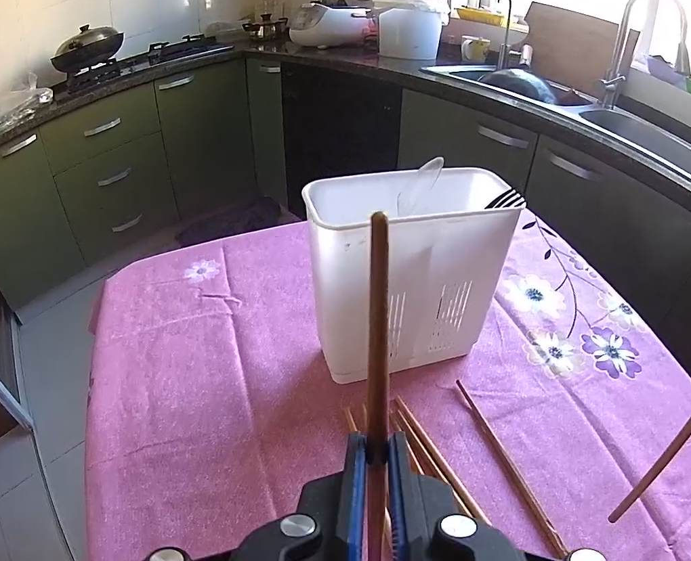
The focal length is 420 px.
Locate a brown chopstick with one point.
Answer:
(377, 321)

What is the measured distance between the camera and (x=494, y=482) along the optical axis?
26.7 centimetres

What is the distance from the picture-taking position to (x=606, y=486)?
0.255 meters

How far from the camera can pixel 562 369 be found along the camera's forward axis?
35.0 cm

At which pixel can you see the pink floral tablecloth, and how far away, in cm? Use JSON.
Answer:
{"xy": [216, 375], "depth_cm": 35.0}

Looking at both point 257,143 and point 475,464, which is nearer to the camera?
point 475,464

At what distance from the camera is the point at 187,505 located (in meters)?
0.255

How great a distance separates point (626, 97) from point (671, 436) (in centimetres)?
116.0

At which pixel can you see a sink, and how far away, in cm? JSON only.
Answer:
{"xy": [650, 131], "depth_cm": 87.1}

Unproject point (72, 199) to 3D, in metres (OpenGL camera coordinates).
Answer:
(-1.078, 0.359, -1.376)

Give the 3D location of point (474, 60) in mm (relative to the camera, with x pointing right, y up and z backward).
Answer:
(416, 767, -1234)

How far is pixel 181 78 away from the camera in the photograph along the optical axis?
4.691 feet

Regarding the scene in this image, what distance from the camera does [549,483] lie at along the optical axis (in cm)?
26.3

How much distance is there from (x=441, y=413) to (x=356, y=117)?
109.0 cm

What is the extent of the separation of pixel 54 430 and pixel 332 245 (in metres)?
1.330

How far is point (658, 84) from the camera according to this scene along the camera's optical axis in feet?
2.908

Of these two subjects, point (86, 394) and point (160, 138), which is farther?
point (160, 138)

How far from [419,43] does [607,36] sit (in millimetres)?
602

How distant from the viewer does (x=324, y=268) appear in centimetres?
26.1

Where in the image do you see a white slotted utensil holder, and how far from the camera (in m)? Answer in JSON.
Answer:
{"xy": [412, 280], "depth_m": 0.279}

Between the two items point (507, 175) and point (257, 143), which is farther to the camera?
point (257, 143)
